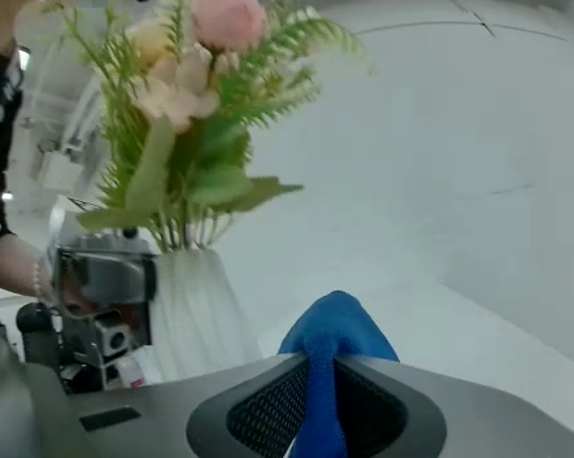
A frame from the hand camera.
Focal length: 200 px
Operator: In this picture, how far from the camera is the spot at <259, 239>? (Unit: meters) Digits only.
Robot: 0.99
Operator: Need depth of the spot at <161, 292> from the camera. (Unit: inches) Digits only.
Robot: 4
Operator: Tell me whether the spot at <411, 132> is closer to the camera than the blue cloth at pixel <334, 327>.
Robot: No.
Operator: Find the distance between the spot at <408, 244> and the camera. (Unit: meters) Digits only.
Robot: 0.70
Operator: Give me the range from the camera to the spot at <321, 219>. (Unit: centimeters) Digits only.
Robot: 86
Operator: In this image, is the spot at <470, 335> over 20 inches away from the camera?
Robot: No.
